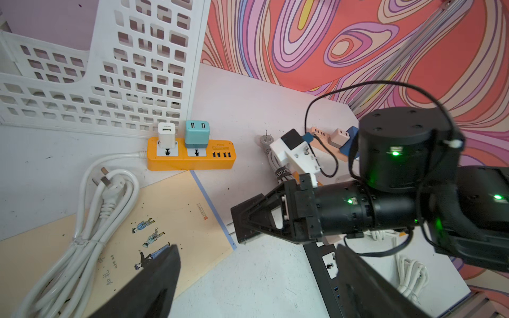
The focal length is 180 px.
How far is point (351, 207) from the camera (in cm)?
19.7
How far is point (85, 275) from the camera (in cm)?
19.6
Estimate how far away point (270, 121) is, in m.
0.54
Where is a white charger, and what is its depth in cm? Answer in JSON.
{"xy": [166, 134], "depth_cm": 29.4}
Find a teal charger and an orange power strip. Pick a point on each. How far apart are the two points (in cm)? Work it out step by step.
Teal charger: pixel (196, 133), depth ≈ 31.0 cm
Orange power strip: pixel (189, 161), depth ≈ 32.5 cm
Offset in the image plane ≈ 4.9 cm
Depth offset = 32.5 - 31.0 = 1.5 cm
Straight-line distance = √(offset in the image plane² + depth offset²) = √(4.9² + 1.5²) = 5.1 cm
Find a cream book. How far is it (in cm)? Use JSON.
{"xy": [176, 203], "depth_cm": 30.0}
